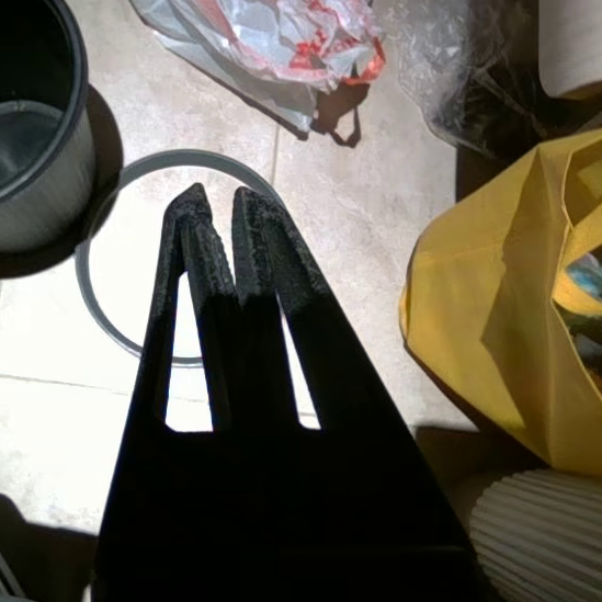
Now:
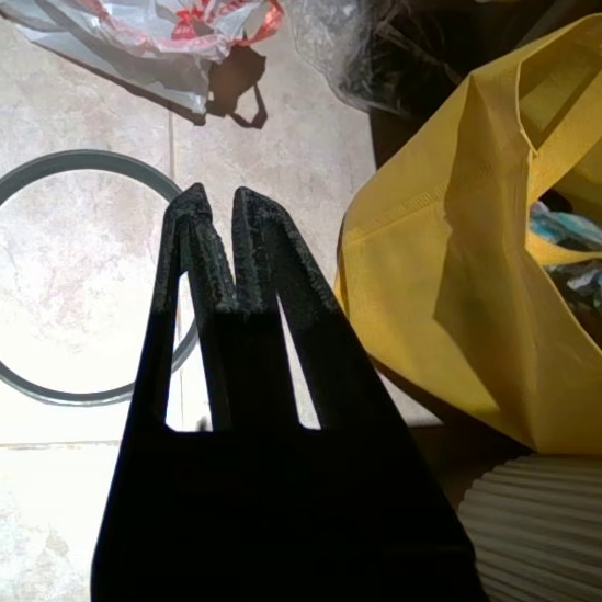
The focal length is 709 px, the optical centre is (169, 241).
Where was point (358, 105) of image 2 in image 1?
[447, 140]
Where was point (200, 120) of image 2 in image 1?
[303, 135]
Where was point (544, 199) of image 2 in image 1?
[593, 255]
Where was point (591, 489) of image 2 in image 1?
[584, 502]
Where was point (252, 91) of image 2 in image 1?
[352, 114]
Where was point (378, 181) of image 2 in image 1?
[452, 215]
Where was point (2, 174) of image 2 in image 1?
[128, 162]
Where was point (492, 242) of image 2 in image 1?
[536, 287]
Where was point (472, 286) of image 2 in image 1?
[517, 319]
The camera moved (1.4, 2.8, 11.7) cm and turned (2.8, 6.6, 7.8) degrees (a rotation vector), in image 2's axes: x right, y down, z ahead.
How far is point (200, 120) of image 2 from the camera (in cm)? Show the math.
Same point in image 1: (303, 135)
Lens distortion: small
With the camera's turn undone = (303, 135) rotated by (-2.8, -6.6, -7.8) degrees = (207, 160)
Parallax in y = 160 - 120 = 40 px
Pixels from centre = 160 - 241 = -81 px
Depth = (focal length * move down - pixels from centre * move ahead) / parallax = (709 * 2.8 - (-81) * 11.7) / 40 = (1985.2 - (-947.7)) / 40 = 2932.9 / 40 = 73.3 cm
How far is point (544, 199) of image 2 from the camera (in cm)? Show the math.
Same point in image 1: (593, 255)
Lens distortion: too large to triangulate
Depth by eye ≈ 55.7 cm
